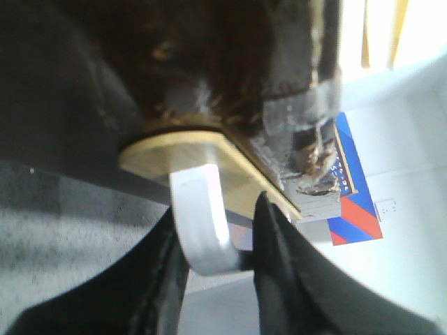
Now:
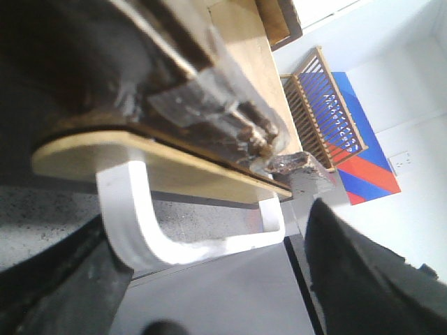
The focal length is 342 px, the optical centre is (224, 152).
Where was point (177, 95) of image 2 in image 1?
moved
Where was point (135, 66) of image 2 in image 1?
moved
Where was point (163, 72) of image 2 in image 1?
moved
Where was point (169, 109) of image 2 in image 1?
moved
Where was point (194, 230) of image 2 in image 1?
hidden
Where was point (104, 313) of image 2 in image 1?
on the gripper
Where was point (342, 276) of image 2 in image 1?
on the gripper
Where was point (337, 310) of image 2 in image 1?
on the gripper
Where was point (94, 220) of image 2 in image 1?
on the gripper
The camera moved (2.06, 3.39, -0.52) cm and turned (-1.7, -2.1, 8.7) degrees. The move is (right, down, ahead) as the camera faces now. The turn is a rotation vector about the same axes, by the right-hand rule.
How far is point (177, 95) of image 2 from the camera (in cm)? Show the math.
Match in image 1: it moved, so can't triangulate
Depth ≈ 7.3 cm
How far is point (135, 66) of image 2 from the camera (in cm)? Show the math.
Match in image 1: it moved, so can't triangulate
Depth ≈ 6.2 cm
